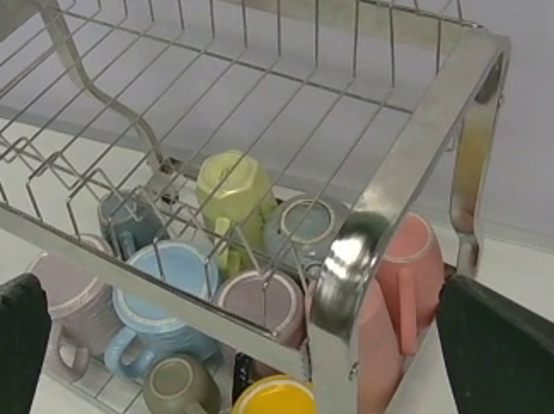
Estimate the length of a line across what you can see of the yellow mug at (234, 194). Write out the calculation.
Real span ≈ 10.1 cm
Edges: (221, 154), (253, 249)
Apparent span = √((253 − 221)² + (249 − 154)²) = 100 px
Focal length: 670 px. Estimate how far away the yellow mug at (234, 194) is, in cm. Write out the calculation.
Distance from the camera = focal length × real span ÷ apparent span = 670 × 10.1 ÷ 100 = 67.7 cm
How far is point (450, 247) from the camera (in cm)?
73.5
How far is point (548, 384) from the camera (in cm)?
9.5
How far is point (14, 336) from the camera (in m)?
0.13
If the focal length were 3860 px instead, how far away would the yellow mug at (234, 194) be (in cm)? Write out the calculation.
Distance from the camera = focal length × real span ÷ apparent span = 3860 × 10.1 ÷ 100 = 389.9 cm
